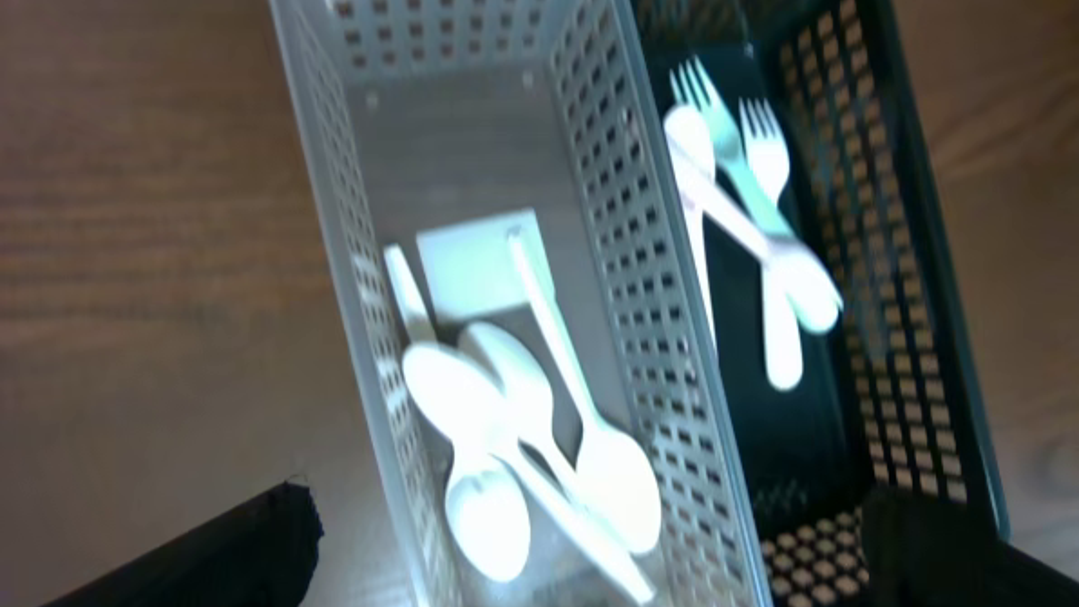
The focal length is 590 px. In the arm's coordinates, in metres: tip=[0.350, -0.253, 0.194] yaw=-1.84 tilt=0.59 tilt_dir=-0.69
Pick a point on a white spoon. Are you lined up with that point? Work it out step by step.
White spoon: pixel (453, 388)
Spot straight below the gripper: (473, 410)
Offset right in the image ~ -0.010 m
Offset up in the image ~ 0.011 m
Image right, in the arm's axes = (cos(yaw), sin(yaw)) = (cos(-1.84), sin(-1.84)) = (-0.266, -0.964)
Image up, in the arm's axes = (-sin(yaw), cos(yaw)) = (0.964, -0.266)
Move = offset right * image right + offset up * image up = -0.010 * (-0.266, -0.964) + 0.011 * (0.964, -0.266) = (0.013, 0.007) m
Goal = tip + move = (0.350, -0.253) + (0.013, 0.007) = (0.363, -0.246) m
Distance to move = sqrt(0.013**2 + 0.007**2) = 0.015 m
Lined up (within 0.02 m)? 0.015 < 0.02, so yes
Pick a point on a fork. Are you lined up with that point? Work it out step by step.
Fork: pixel (694, 89)
Spot straight below the gripper: (473, 410)
Offset right in the image ~ 0.108 m
Offset up in the image ~ 0.165 m
Image right, in the arm's axes = (cos(yaw), sin(yaw)) = (cos(-1.84), sin(-1.84)) = (-0.266, -0.964)
Image up, in the arm's axes = (-sin(yaw), cos(yaw)) = (0.964, -0.266)
Move = offset right * image right + offset up * image up = 0.108 * (-0.266, -0.964) + 0.165 * (0.964, -0.266) = (0.130, -0.148) m
Goal = tip + move = (0.350, -0.253) + (0.130, -0.148) = (0.480, -0.401) m
Distance to move = sqrt(0.130**2 + (-0.148)**2) = 0.197 m
Lined up (within 0.02 m)? 0.197 >= 0.02, so no
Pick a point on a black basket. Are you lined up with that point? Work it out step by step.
Black basket: pixel (878, 424)
Spot straight below the gripper: (473, 410)
Offset right in the image ~ 0.210 m
Offset up in the image ~ -0.009 m
Image right, in the arm's axes = (cos(yaw), sin(yaw)) = (cos(-1.84), sin(-1.84)) = (-0.266, -0.964)
Image up, in the arm's axes = (-sin(yaw), cos(yaw)) = (0.964, -0.266)
Move = offset right * image right + offset up * image up = 0.210 * (-0.266, -0.964) + (-0.009) * (0.964, -0.266) = (-0.065, -0.200) m
Goal = tip + move = (0.350, -0.253) + (-0.065, -0.200) = (0.285, -0.453) m
Distance to move = sqrt((-0.065)**2 + (-0.200)**2) = 0.210 m
Lined up (within 0.02 m)? 0.210 >= 0.02, so no
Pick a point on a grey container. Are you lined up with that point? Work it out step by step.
Grey container: pixel (473, 93)
Spot straight below the gripper: (473, 410)
Offset right in the image ~ -0.004 m
Offset up in the image ~ 0.158 m
Image right, in the arm's axes = (cos(yaw), sin(yaw)) = (cos(-1.84), sin(-1.84)) = (-0.266, -0.964)
Image up, in the arm's axes = (-sin(yaw), cos(yaw)) = (0.964, -0.266)
Move = offset right * image right + offset up * image up = -0.004 * (-0.266, -0.964) + 0.158 * (0.964, -0.266) = (0.153, -0.038) m
Goal = tip + move = (0.350, -0.253) + (0.153, -0.038) = (0.503, -0.291) m
Distance to move = sqrt(0.153**2 + (-0.038)**2) = 0.158 m
Lined up (within 0.02 m)? 0.158 >= 0.02, so no
